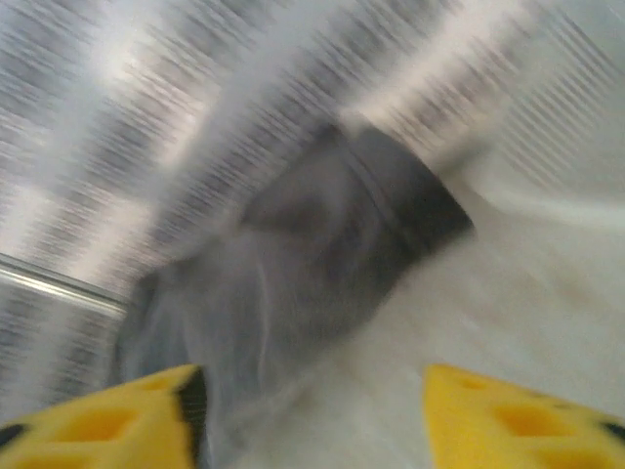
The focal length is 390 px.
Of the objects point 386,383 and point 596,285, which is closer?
point 596,285

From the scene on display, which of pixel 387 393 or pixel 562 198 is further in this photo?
pixel 387 393

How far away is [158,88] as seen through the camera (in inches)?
18.55

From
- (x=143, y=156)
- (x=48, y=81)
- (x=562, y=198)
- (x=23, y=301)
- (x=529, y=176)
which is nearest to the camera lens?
(x=562, y=198)

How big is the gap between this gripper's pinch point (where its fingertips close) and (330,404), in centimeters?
43.9

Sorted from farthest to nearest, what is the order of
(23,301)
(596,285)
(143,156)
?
(23,301) → (143,156) → (596,285)

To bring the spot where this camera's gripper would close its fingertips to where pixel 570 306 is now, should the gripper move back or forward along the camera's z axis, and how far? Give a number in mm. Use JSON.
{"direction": "forward", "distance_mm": 247}

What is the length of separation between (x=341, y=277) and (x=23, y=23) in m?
0.435

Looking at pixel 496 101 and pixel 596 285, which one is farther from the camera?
pixel 496 101

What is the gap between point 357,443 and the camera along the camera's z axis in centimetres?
44.1

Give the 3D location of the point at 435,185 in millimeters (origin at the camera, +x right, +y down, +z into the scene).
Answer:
(123, -54, 387)

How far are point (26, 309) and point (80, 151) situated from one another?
402 millimetres

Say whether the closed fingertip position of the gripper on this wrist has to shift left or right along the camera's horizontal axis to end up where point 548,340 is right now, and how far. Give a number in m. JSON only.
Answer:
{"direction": "right", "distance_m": 0.211}

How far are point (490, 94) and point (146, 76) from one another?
1.387 ft

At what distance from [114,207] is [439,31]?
550mm

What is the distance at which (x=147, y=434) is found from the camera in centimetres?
6.3

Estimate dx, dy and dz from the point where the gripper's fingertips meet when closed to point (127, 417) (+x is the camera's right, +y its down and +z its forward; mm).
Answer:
(-34, -3, -24)

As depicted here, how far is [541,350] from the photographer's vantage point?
1.125 feet

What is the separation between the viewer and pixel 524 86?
18.18 inches

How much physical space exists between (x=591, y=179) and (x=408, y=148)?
0.756ft

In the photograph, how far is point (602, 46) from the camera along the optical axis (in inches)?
15.85

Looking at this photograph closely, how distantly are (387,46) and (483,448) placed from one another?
45.1 cm

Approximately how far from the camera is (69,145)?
0.538m

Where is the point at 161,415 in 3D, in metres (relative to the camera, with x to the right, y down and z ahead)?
(-0.027, 0.032, 0.069)

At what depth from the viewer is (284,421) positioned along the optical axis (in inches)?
21.18

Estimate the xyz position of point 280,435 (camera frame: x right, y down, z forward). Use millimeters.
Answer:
(-44, 273, 531)

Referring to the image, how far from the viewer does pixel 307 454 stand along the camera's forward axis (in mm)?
483
